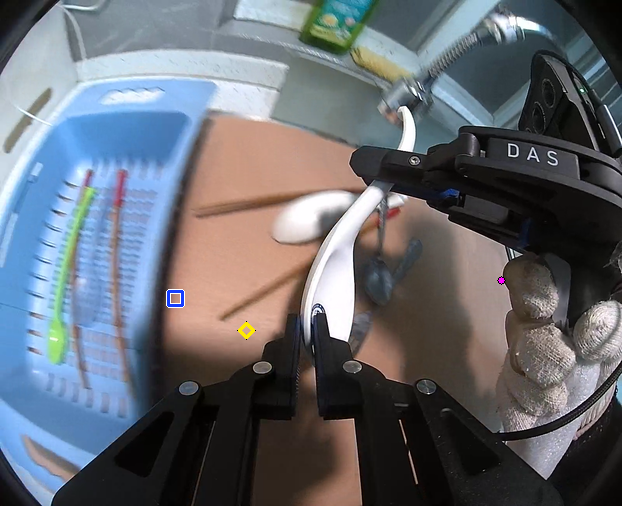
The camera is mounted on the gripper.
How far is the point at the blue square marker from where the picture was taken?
0.160 m.

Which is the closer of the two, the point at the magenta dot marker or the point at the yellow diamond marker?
The point at the yellow diamond marker.

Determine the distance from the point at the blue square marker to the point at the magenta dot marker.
0.471 m.

